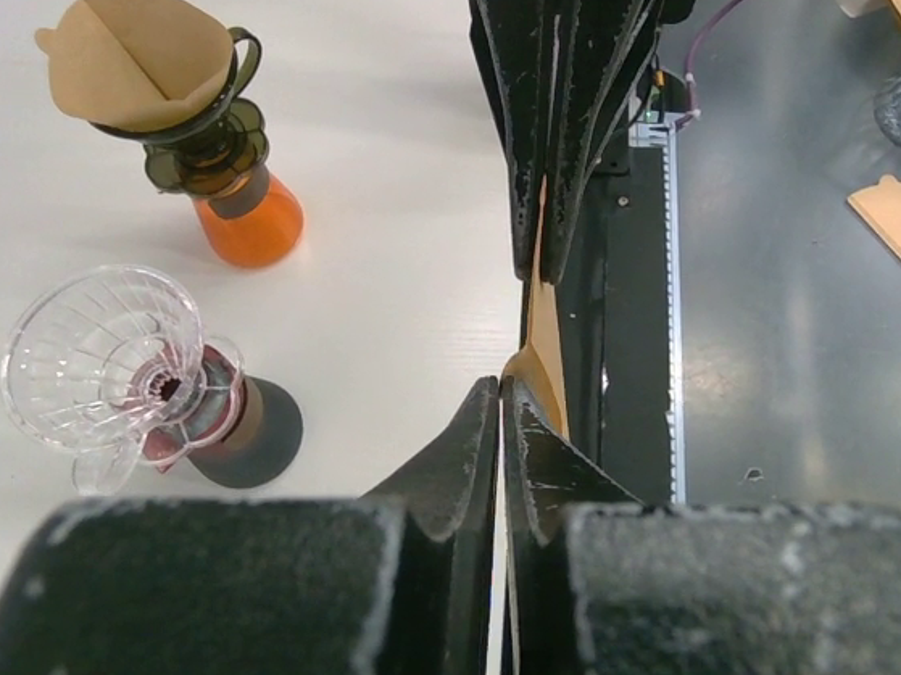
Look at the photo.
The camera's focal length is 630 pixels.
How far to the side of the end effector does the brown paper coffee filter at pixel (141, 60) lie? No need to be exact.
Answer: 25 cm left
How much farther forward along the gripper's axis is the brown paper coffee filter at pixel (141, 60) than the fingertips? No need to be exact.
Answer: roughly 33 cm
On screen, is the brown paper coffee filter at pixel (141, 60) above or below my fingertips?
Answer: above
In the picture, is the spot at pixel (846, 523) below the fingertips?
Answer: yes
